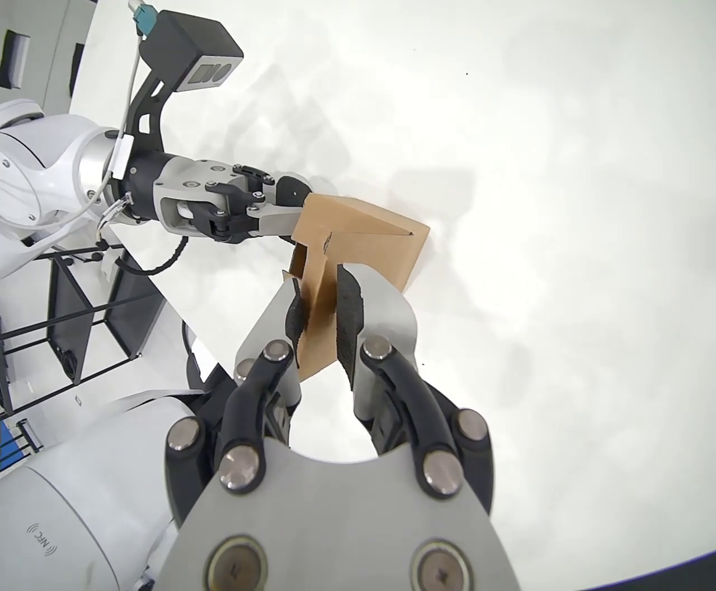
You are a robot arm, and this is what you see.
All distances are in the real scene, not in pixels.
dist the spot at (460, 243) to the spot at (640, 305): 14.5 cm
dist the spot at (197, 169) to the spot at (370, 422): 21.6 cm
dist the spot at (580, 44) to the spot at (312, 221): 22.6 cm
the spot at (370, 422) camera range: 9.1 cm
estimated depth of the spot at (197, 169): 20.4 cm
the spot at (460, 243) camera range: 23.3 cm
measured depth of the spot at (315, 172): 26.8 cm
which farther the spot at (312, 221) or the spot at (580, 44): The spot at (580, 44)
